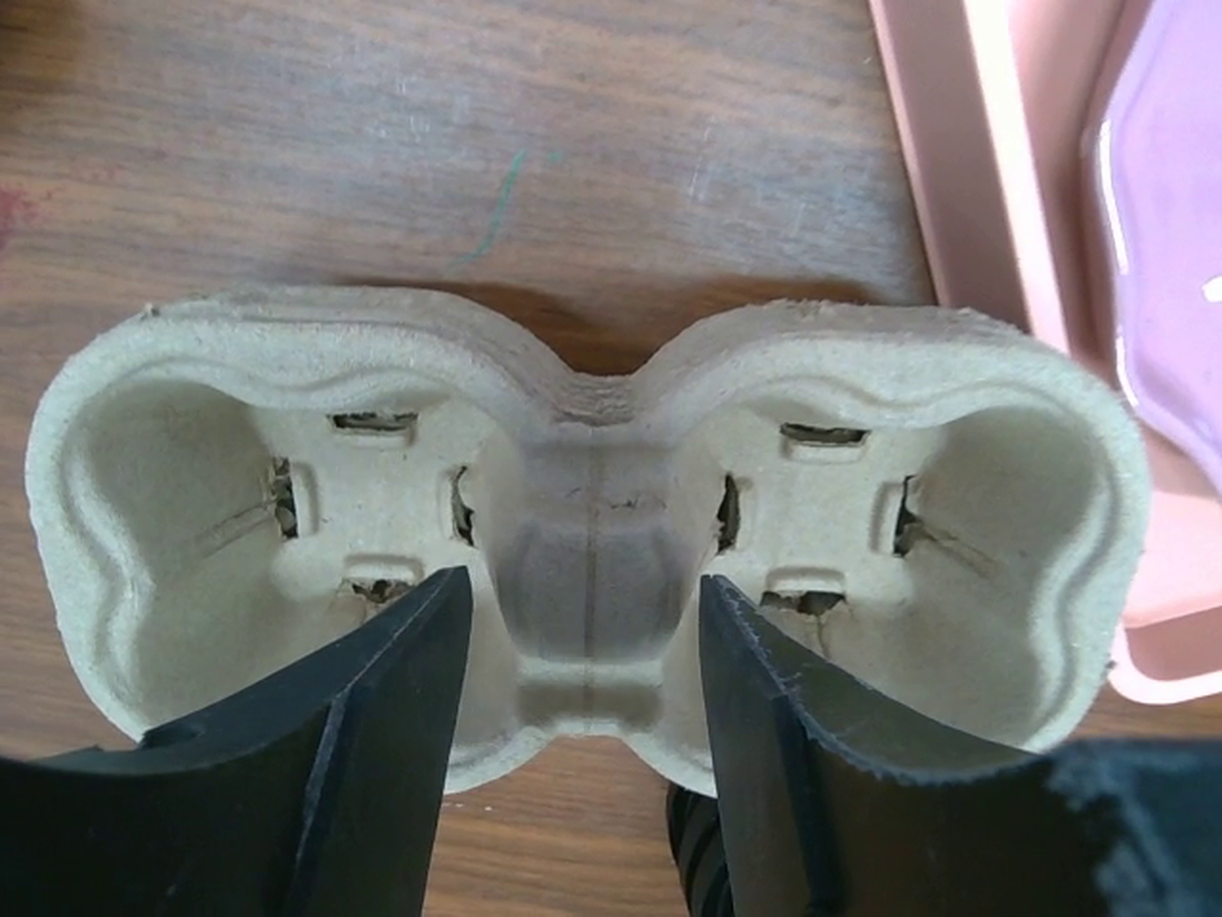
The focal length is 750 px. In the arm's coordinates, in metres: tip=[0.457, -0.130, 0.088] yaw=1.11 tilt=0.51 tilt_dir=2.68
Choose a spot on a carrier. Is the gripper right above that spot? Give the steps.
Carrier: pixel (955, 478)
Going straight down, the gripper lands at: (582, 587)
Error right in the image ~ 0.084 m
Error up in the image ~ 0.015 m
Image right, in the arm's axes = (cos(yaw), sin(yaw)) = (cos(1.11), sin(1.11)) = (0.445, 0.896)
Image up, in the arm's axes = (-sin(yaw), cos(yaw)) = (-0.896, 0.445)
Move = error right * image right + error up * image up = 0.084 * (0.445, 0.896) + 0.015 * (-0.896, 0.445) = (0.024, 0.082) m
New position = tip + move = (0.457, -0.130) + (0.024, 0.082) = (0.481, -0.048) m
Distance to move = sqrt(0.024**2 + 0.082**2) = 0.085 m
Lined up (within 0.02 m)? 0.085 >= 0.02, so no
